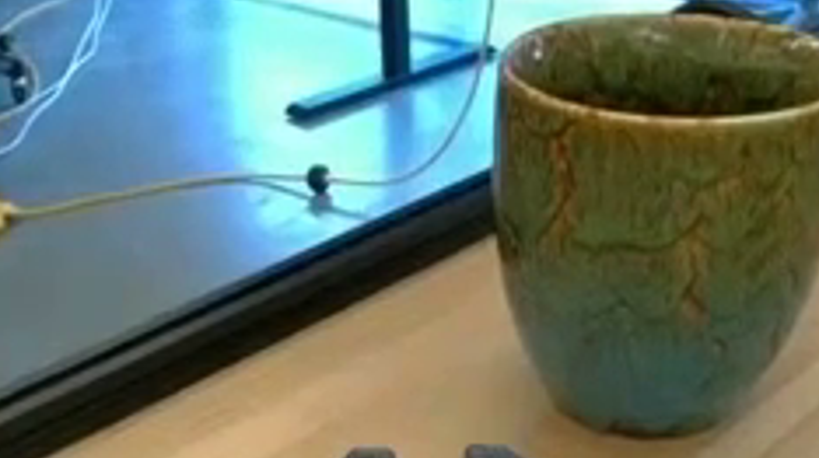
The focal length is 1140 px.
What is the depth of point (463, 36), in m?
3.639
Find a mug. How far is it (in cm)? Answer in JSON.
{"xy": [677, 218], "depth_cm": 30.1}
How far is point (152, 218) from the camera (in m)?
2.750
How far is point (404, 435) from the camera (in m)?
0.372
